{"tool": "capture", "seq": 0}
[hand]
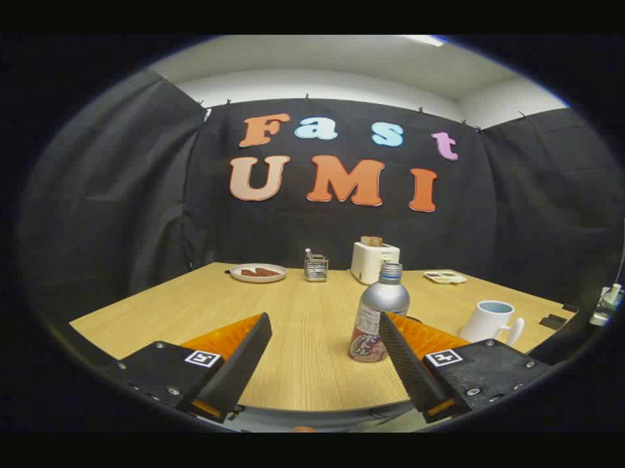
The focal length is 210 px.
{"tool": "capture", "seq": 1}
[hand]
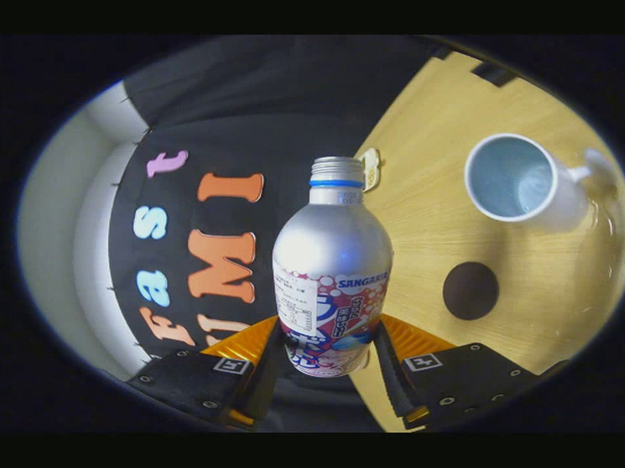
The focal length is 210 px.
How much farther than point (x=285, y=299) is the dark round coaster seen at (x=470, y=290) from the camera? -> Estimated 58 millimetres.
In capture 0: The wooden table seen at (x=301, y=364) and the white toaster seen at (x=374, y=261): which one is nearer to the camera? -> That would be the wooden table.
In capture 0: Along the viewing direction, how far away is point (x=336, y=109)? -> Estimated at 894 millimetres.
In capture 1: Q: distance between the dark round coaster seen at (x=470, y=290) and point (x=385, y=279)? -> Roughly 142 millimetres in a straight line.
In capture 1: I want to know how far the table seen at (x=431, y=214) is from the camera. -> 241 millimetres.
